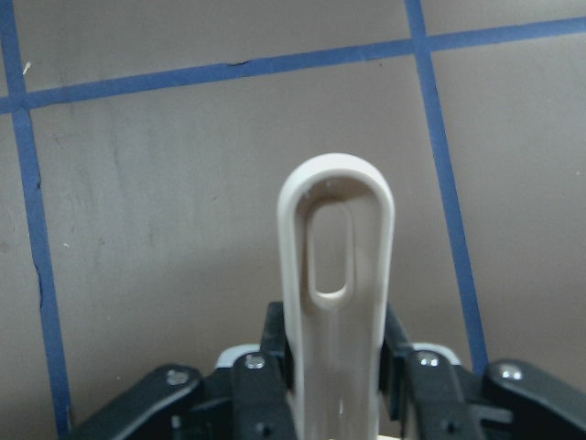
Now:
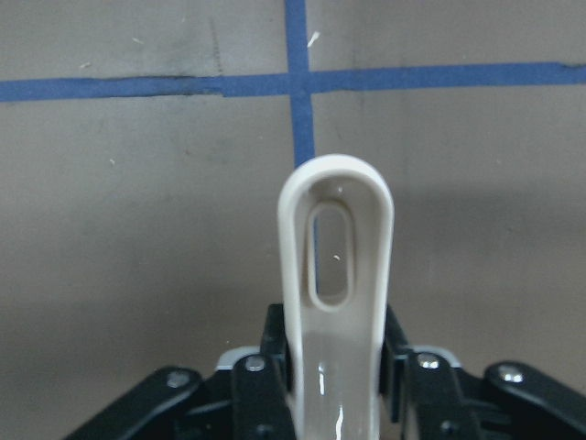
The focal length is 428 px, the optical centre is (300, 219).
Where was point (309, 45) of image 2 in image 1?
[24, 73]
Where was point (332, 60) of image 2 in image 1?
[44, 81]
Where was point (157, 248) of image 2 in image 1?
out of view
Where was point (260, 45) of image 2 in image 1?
out of view
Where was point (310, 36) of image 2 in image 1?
[24, 66]
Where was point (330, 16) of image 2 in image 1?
[38, 50]
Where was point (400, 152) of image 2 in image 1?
[110, 146]
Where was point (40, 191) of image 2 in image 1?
out of view
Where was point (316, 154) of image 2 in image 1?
[38, 157]
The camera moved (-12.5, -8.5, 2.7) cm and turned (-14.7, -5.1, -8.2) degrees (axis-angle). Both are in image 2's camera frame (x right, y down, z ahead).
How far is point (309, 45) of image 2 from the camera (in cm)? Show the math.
Match in image 1: (24, 73)
Lens distortion: small
With the camera's turn undone = (24, 73) rotated by (14.7, 5.1, 8.2) degrees = (74, -93)
Shift in x = 74 - 309 = -235 px
Pixels from centre = 74 - 300 = -226 px
Depth = (focal length × move right - pixels from centre × move ahead) / shift = (428 × (-12.5) - (-226) × 2.7) / (-235) = (-5350 - (-610.2)) / (-235) = -4739.8 / (-235) = 20.2 cm
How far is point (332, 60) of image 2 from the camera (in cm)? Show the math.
Match in image 1: (44, 81)
Lens distortion: small
With the camera's turn undone = (44, 81) rotated by (14.7, 5.1, 8.2) degrees = (95, -81)
Shift in x = 95 - 332 = -237 px
Pixels from centre = 95 - 300 = -205 px
Depth = (focal length × move right - pixels from centre × move ahead) / shift = (428 × (-12.5) - (-205) × 2.7) / (-237) = (-5350 - (-553.5)) / (-237) = -4796.5 / (-237) = 20.2 cm
